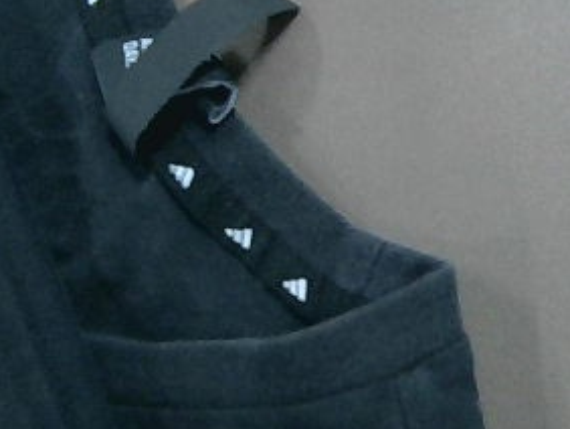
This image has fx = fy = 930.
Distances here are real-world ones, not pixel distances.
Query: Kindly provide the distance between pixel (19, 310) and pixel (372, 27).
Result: 0.102 m.
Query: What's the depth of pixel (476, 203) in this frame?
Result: 0.204 m.
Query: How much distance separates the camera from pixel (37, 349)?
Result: 0.206 m.
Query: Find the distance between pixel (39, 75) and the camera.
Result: 0.246 m.
